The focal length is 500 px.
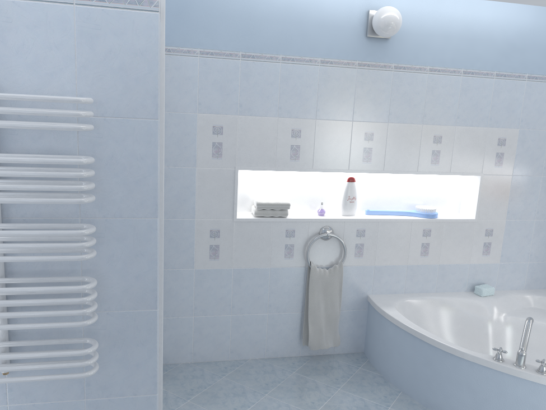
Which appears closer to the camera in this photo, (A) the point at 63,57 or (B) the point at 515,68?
(A) the point at 63,57

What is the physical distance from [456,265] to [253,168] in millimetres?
1693

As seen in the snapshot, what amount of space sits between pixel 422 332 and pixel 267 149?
1475mm

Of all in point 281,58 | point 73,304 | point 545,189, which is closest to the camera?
point 73,304

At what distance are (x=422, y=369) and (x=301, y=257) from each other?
1.03 meters

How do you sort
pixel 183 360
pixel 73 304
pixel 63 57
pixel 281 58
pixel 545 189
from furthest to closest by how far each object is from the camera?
pixel 545 189, pixel 183 360, pixel 281 58, pixel 73 304, pixel 63 57

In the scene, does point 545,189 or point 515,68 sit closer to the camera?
point 515,68

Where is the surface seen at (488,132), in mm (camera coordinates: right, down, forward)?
(1517, -514, 3501)

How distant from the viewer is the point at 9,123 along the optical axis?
4.68ft

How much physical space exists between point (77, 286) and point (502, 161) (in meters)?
3.08

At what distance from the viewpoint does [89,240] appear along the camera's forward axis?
1.61 meters

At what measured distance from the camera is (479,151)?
3517 millimetres

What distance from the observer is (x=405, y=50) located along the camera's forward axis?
326cm

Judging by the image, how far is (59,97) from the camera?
1439 mm

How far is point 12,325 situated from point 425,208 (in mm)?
2790

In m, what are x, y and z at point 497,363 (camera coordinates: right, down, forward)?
(1.20, 0.85, 2.65)

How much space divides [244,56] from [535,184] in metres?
2.33

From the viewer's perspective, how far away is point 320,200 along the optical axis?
354 centimetres

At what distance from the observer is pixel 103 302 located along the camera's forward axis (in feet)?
5.65

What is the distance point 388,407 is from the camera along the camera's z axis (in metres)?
2.97

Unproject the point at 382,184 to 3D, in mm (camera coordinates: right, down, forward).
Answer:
(800, -151, 3619)

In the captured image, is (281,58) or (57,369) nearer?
(57,369)

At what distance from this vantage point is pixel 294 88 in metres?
3.15
